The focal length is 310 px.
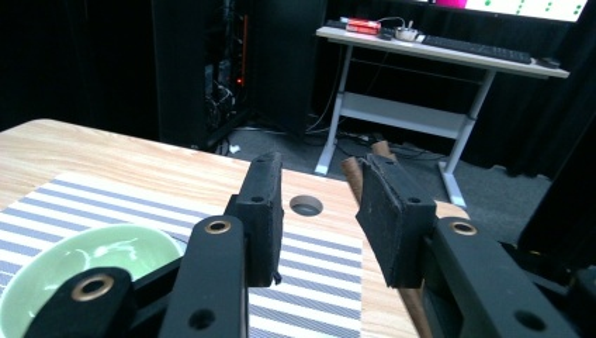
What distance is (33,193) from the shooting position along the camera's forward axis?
0.409 meters

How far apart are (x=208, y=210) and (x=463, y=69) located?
68.16 inches

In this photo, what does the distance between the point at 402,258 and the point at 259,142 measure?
1876 mm

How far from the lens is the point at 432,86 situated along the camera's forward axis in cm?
178.9

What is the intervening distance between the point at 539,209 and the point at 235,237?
55.89 inches

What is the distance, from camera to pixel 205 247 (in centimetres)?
6.2

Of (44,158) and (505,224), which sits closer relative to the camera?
(44,158)

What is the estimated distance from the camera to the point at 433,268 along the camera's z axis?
7.1cm

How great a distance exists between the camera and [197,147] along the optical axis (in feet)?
5.471

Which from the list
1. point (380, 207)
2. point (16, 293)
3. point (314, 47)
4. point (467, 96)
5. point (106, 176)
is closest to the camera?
point (380, 207)

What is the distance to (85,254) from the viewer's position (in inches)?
10.68

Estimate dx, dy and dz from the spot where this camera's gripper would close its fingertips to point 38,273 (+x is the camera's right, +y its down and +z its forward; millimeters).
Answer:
(-213, 76, 127)

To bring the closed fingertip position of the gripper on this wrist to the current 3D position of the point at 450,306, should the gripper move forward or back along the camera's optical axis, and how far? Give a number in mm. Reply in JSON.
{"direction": "back", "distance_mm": 46}

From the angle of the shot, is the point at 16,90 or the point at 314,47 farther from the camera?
the point at 314,47

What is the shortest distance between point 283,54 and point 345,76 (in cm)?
36.6

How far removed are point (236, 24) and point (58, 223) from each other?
1742 mm

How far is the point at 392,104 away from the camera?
1768 millimetres

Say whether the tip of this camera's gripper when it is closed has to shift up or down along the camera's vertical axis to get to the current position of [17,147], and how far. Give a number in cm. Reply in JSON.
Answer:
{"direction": "up", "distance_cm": 4.2}

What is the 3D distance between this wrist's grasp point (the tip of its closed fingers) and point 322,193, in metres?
0.377

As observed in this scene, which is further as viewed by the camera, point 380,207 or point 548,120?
point 548,120

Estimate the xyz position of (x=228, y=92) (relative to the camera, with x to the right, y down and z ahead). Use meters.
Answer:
(-0.417, -0.466, 1.855)

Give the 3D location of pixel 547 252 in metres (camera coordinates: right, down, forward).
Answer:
(0.968, 0.323, 1.171)

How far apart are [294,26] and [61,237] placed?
1.490 metres

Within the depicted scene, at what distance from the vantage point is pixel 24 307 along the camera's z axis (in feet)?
0.734

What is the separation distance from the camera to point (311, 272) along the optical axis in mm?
351

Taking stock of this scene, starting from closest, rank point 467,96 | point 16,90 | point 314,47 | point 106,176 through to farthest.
1. point 106,176
2. point 16,90
3. point 314,47
4. point 467,96

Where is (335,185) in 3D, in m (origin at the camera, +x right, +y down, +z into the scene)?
(0.063, 0.027, 0.508)
